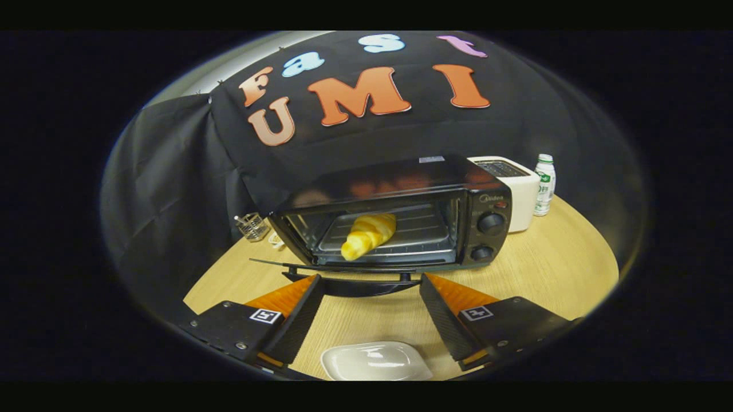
[request] Where in the image can you see the white pop-up toaster?
[reply] 515,191
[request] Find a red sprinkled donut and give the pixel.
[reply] can't see any red sprinkled donut
[request] Locate a black toaster oven with one point.
[reply] 401,183
